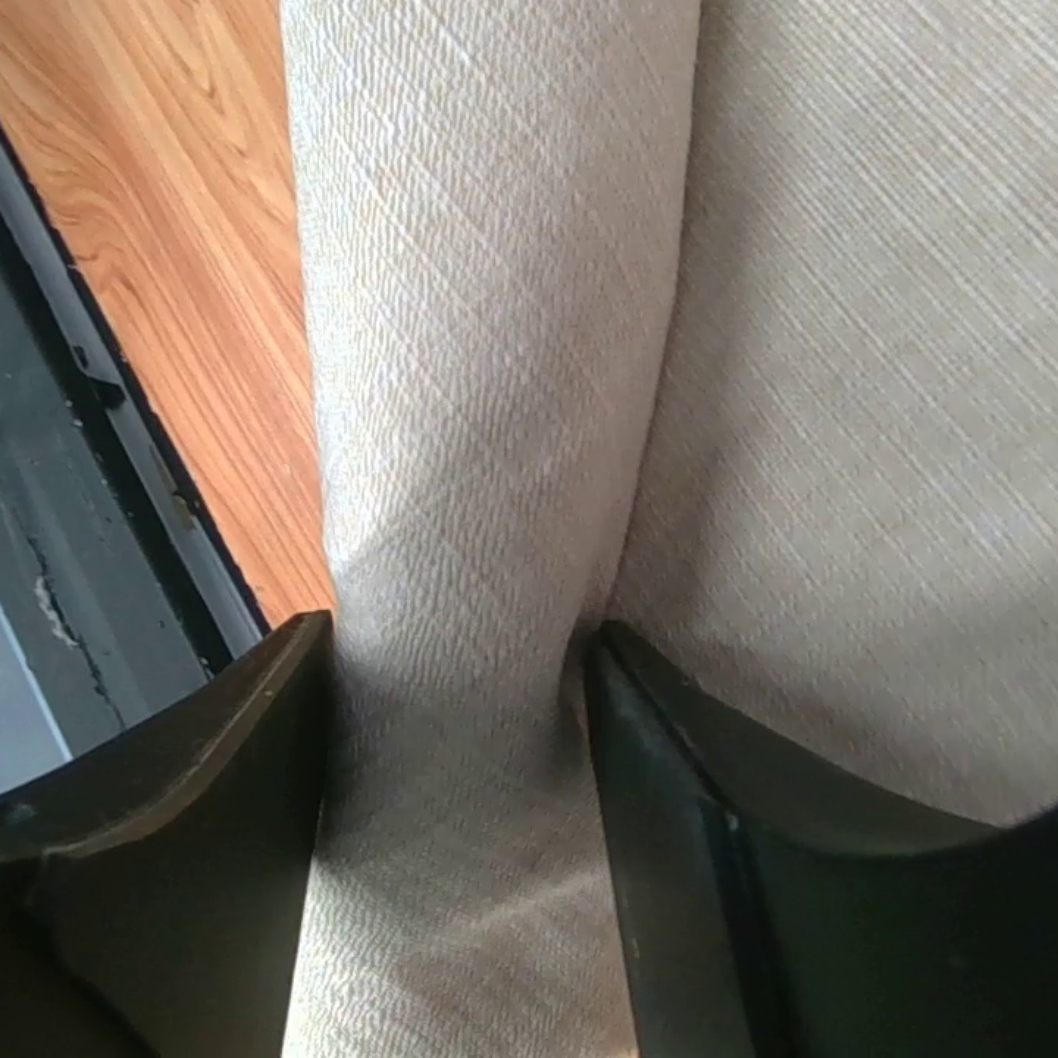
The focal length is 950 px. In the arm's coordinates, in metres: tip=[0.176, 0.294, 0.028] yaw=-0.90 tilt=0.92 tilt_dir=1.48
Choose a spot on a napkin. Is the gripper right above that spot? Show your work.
Napkin: pixel (487, 329)
Where the gripper would land: (536, 603)
Offset right in the picture ≈ 0.018 m, ignoring height (the point only appears left of the landing spot because of the viewpoint)
Offset up in the picture ≈ 0.050 m
Picture right, in the arm's axes = (cos(yaw), sin(yaw)) = (cos(-0.90), sin(-0.90)) = (0.622, -0.783)
Picture up, in the arm's axes = (-sin(yaw), cos(yaw)) = (0.783, 0.622)
Move = offset right × picture right + offset up × picture up = 0.018 × (0.622, -0.783) + 0.050 × (0.783, 0.622) = (0.050, 0.017) m
New position = tip + move = (0.176, 0.294) + (0.050, 0.017) = (0.226, 0.311) m
Distance to move = √(0.050² + 0.017²) = 0.053 m
Lined up (within 0.02 m)? 0.053 ≥ 0.02, so no
